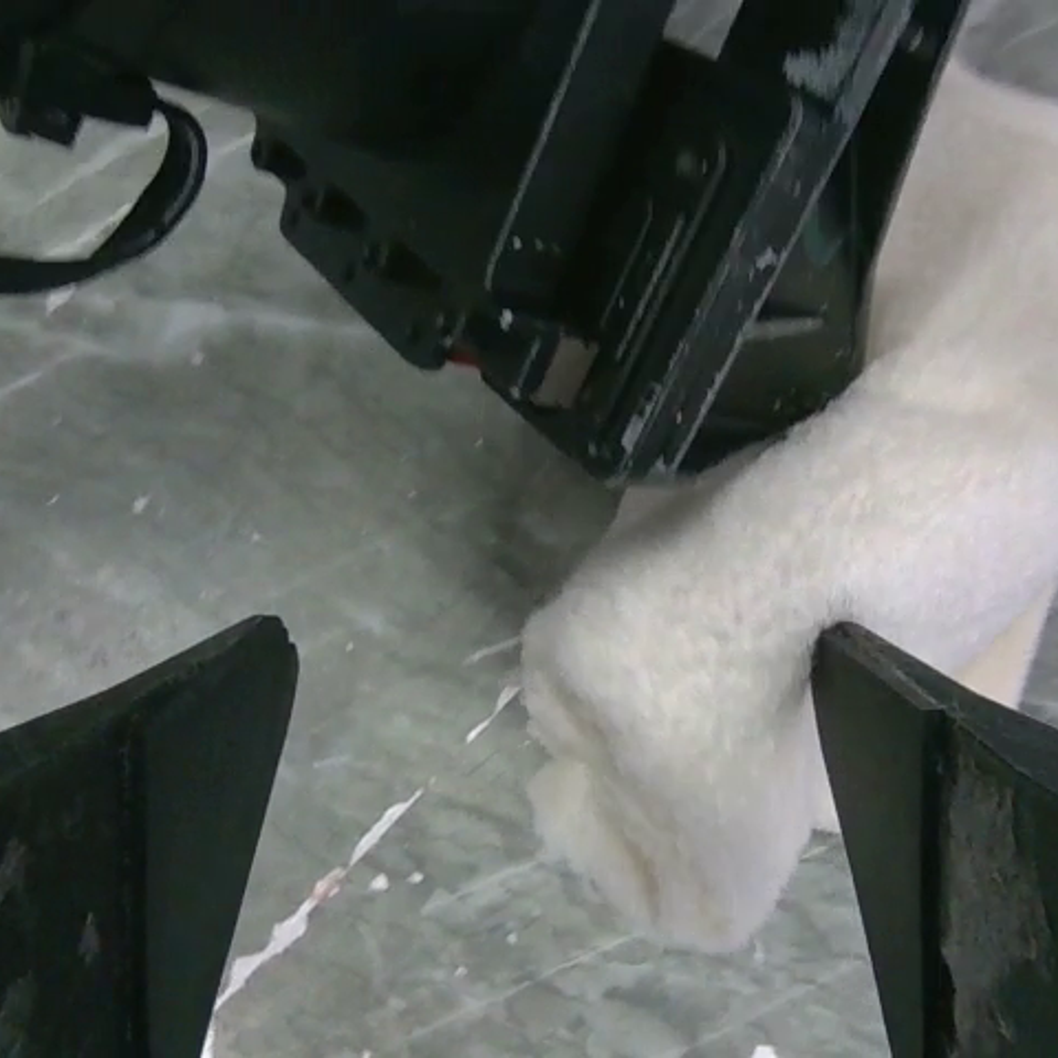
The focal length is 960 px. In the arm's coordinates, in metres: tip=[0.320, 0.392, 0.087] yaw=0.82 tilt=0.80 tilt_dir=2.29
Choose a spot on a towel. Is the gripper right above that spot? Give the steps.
Towel: at (904, 519)
Spot straight below the gripper: (546, 627)
Gap right in the image ≈ 0.060 m
Gap up in the image ≈ 0.019 m
Image right, in the arm's axes = (cos(yaw), sin(yaw)) = (cos(0.82), sin(0.82)) = (0.682, 0.731)
Image up, in the arm's axes = (-sin(yaw), cos(yaw)) = (-0.731, 0.682)
Move = gap right · image right + gap up · image up = 0.060 · (0.682, 0.731) + 0.019 · (-0.731, 0.682) = (0.027, 0.057) m
Goal = tip + move = (0.320, 0.392) + (0.027, 0.057) = (0.347, 0.449) m
Distance to move = √(0.027² + 0.057²) = 0.063 m
Lined up (within 0.02 m)? 0.063 ≥ 0.02, so no
